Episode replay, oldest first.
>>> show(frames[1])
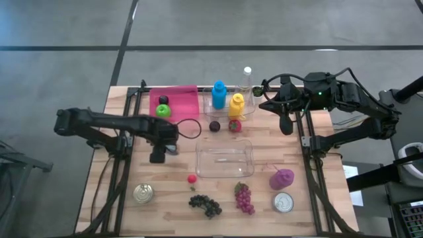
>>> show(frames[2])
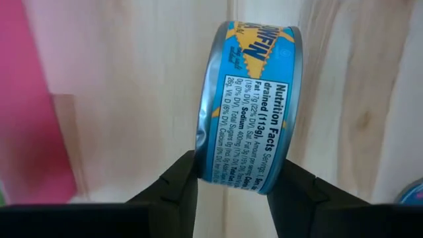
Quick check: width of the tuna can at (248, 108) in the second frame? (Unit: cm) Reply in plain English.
Just about 3.4 cm.

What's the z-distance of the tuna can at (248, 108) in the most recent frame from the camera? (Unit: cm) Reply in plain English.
About 7.6 cm.

